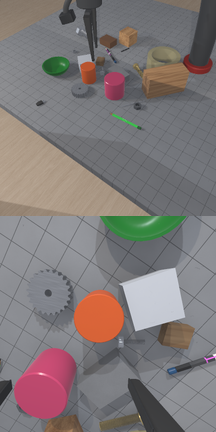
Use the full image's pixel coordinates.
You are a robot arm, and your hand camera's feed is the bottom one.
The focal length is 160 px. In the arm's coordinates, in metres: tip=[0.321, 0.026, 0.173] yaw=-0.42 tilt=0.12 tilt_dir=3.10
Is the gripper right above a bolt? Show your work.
Bolt: at (128, 341)
Going straight down, the gripper lands at: (87, 329)
Gap right in the image ≈ 0.050 m
Gap up in the image ≈ -0.012 m
Image right, in the arm's axes = (cos(yaw), sin(yaw)) = (cos(-0.42), sin(-0.42)) = (0.913, -0.408)
Image up, in the arm's axes = (-sin(yaw), cos(yaw)) = (0.408, 0.913)
Move = gap right · image right + gap up · image up = 0.050 · (0.913, -0.408) + (-0.012) · (0.408, 0.913) = (0.041, -0.031) m
Target = tip + move = (0.321, 0.026) + (0.041, -0.031) = (0.362, -0.005) m
Length of the move = √(0.041² + (-0.031)²) = 0.051 m
Lined up (within 0.02 m)? 0.051 ≥ 0.02, so no
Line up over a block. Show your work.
Block: at (107, 378)
Going straight down, the gripper lands at: (87, 329)
Gap right in the image ≈ 0.026 m
Gap up in the image ≈ -0.053 m
Image right, in the arm's axes = (cos(yaw), sin(yaw)) = (cos(-0.42), sin(-0.42)) = (0.913, -0.408)
Image up, in the arm's axes = (-sin(yaw), cos(yaw)) = (0.408, 0.913)
Move = gap right · image right + gap up · image up = 0.026 · (0.913, -0.408) + (-0.053) · (0.408, 0.913) = (0.002, -0.059) m
Target = tip + move = (0.321, 0.026) + (0.002, -0.059) = (0.323, -0.033) m
Length of the move = √(0.002² + (-0.059)²) = 0.059 m
Lined up already (within 0.02 m)? 0.059 ≥ 0.02, so no
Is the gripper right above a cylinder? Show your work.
Cylinder: at (99, 317)
Going straight down, the gripper lands at: (87, 329)
Gap right in the image ≈ 0.016 m
Gap up in the image ≈ 0.029 m
Image right, in the arm's axes = (cos(yaw), sin(yaw)) = (cos(-0.42), sin(-0.42)) = (0.913, -0.408)
Image up, in the arm's axes = (-sin(yaw), cos(yaw)) = (0.408, 0.913)
Move = gap right · image right + gap up · image up = 0.016 · (0.913, -0.408) + 0.029 · (0.408, 0.913) = (0.026, 0.020) m
Target = tip + move = (0.321, 0.026) + (0.026, 0.020) = (0.347, 0.046) m
Length of the move = √(0.026² + 0.020²) = 0.033 m
Lined up (within 0.02 m)? 0.033 ≥ 0.02, so no
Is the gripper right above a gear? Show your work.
Gear: at (43, 294)
Going straight down, the gripper lands at: (87, 329)
Gap right in the image ≈ -0.047 m
Gap up in the image ≈ 0.045 m
Image right, in the arm's axes = (cos(yaw), sin(yaw)) = (cos(-0.42), sin(-0.42)) = (0.913, -0.408)
Image up, in the arm's axes = (-sin(yaw), cos(yaw)) = (0.408, 0.913)
Move = gap right · image right + gap up · image up = -0.047 · (0.913, -0.408) + 0.045 · (0.408, 0.913) = (-0.025, 0.060) m
Target = tip + move = (0.321, 0.026) + (-0.025, 0.060) = (0.296, 0.086) m
Length of the move = √((-0.025)² + 0.060²) = 0.065 m
Lined up (within 0.02 m)? 0.065 ≥ 0.02, so no
